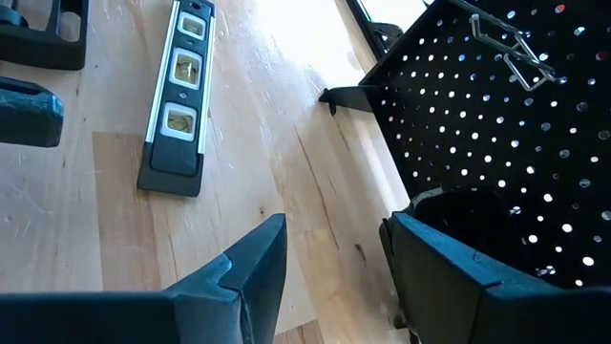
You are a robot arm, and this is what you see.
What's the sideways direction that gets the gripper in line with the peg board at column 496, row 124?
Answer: Right.
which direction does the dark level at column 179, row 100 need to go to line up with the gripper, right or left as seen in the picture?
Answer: Right.
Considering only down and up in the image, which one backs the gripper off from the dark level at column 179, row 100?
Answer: Down.
